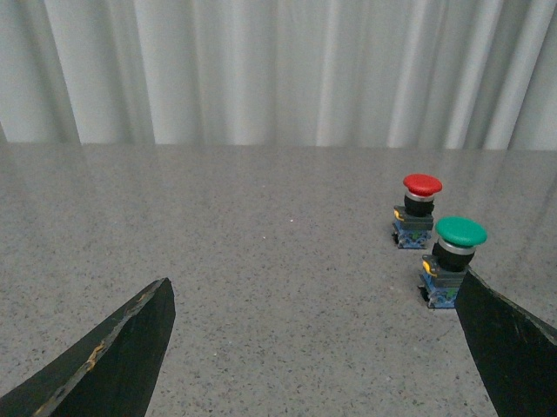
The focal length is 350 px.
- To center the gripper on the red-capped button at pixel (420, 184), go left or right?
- Right.
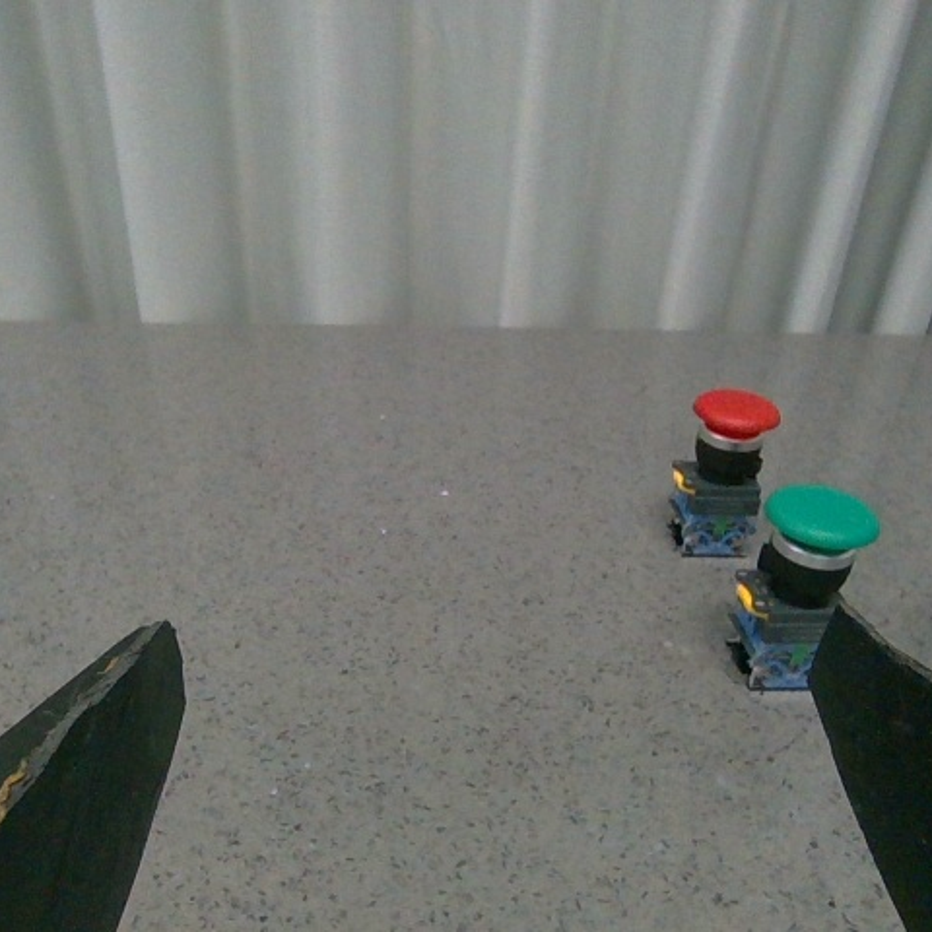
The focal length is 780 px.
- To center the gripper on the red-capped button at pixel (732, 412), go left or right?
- Right.
